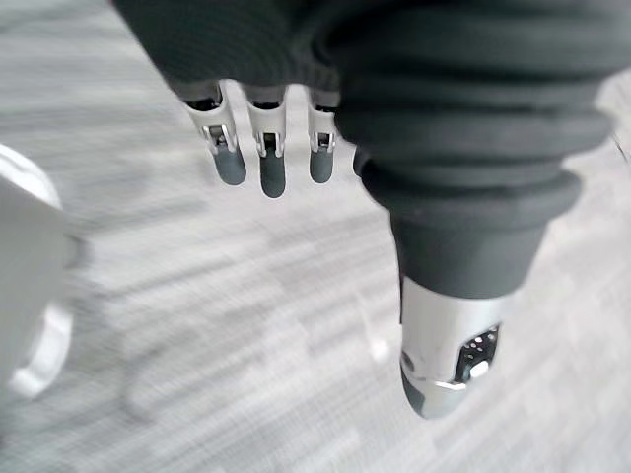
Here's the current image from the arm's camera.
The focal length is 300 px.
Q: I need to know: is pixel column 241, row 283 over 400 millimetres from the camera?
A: yes
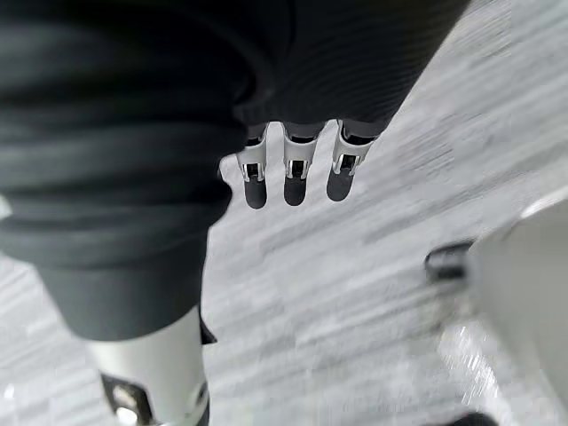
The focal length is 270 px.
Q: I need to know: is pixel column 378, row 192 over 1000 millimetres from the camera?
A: no
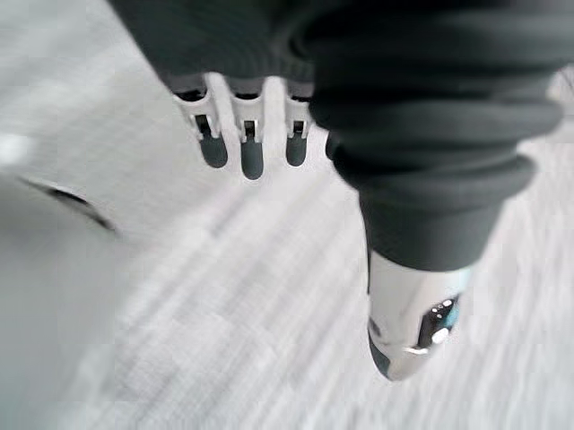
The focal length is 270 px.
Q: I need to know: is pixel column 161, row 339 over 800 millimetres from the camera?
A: no
